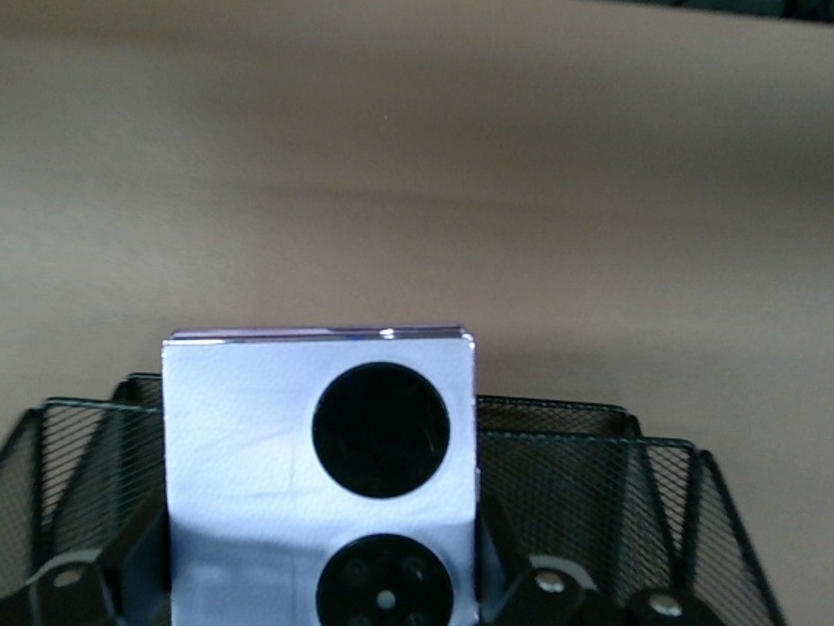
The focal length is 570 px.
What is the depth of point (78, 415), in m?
0.208
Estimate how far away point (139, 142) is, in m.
0.278
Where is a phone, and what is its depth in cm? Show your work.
Pixel: (324, 485)
Edges: (168, 494), (477, 489)
Size in the image = √((477 − 168)² + (494 − 489)²) = 309 px
Actual size ≈ 7.3 cm
Distance = focal length × actual size / size in the image = 570 × 7.3 / 309 = 13.5 cm
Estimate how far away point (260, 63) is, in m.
0.278
